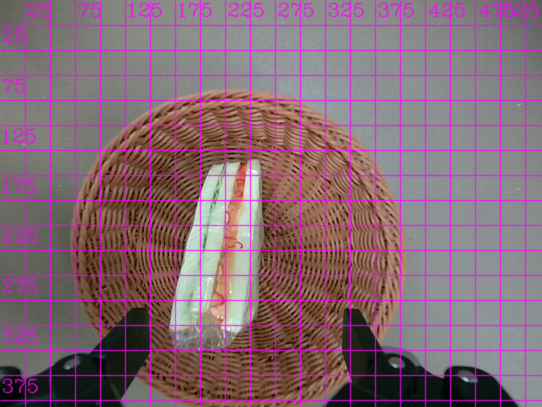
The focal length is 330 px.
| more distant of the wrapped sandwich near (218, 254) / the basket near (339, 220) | The basket |
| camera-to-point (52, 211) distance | 34.1cm |
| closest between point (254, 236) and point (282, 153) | Point (254, 236) |
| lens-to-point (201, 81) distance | 31.6cm |
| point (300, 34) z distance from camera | 30.6cm |
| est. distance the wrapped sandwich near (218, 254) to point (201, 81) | 17.8cm |
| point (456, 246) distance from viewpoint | 33.0cm |
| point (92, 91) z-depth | 32.2cm |
